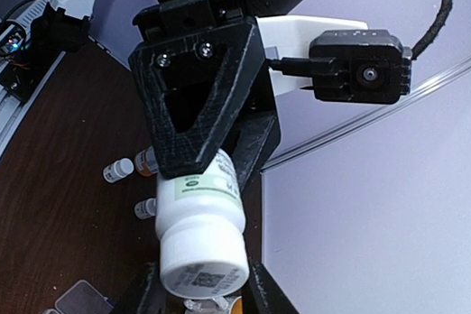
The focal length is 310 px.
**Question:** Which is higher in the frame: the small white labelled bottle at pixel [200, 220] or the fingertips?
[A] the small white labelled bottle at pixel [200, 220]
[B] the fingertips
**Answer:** [A] the small white labelled bottle at pixel [200, 220]

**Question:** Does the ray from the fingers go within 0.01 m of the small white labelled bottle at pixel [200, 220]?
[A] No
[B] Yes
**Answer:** [A] No

